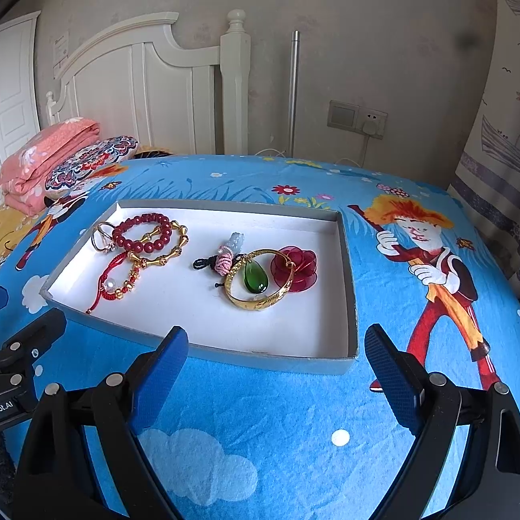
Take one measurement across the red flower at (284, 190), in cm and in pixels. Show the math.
Real size ~ 4.2 cm
Edge pixels: (272, 190), (299, 190)
Size in pixels = 299 - 272 = 27 px
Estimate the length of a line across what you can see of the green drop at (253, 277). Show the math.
Real size ~ 2.9 cm
Edge pixels: (245, 265), (263, 291)
Size in pixels = sqrt((263 - 245)**2 + (291 - 265)**2) = 32 px
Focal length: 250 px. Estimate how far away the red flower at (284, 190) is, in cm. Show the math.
Distance = focal length * real size / size in pixels = 250 * 4.2 / 27 = 38.9 cm
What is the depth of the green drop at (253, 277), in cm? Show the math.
Distance = focal length * real size / size in pixels = 250 * 2.9 / 32 = 22.7 cm
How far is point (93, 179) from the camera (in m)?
0.396
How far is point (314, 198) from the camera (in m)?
0.352
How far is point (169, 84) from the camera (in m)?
0.663
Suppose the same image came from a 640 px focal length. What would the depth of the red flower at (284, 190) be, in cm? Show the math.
Distance = focal length * real size / size in pixels = 640 * 4.2 / 27 = 99.6 cm
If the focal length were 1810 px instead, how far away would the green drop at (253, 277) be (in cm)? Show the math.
Distance = focal length * real size / size in pixels = 1810 * 2.9 / 32 = 164.0 cm
